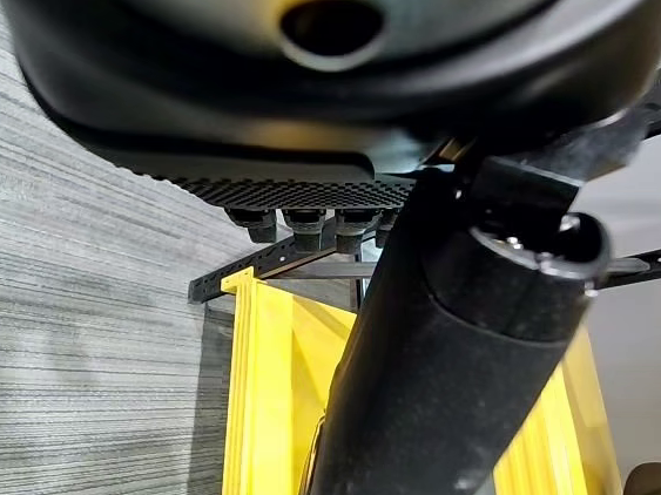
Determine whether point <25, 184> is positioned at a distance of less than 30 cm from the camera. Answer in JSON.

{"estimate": false}

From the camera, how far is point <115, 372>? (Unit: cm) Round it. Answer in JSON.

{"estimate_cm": 55}

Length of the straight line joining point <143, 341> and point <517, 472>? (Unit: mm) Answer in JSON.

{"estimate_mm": 566}

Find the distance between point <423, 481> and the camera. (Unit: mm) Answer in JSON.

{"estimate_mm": 68}

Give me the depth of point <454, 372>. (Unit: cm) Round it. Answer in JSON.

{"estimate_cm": 6}

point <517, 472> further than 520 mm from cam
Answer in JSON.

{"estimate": false}

